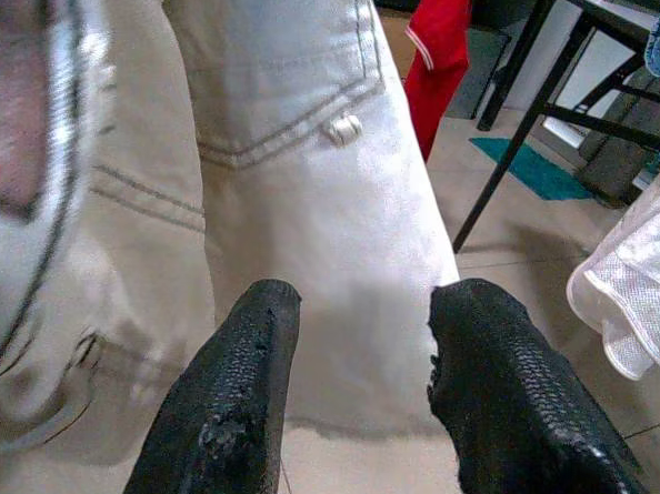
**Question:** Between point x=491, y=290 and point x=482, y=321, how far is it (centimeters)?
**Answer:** 1.2 cm

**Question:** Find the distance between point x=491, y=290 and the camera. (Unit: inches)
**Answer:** 3.4 in

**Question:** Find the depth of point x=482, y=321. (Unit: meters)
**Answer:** 0.077 m

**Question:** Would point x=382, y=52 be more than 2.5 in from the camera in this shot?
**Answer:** yes

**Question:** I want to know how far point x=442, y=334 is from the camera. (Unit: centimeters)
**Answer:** 9.0 cm

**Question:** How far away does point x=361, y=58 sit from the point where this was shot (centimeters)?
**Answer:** 15.3 cm

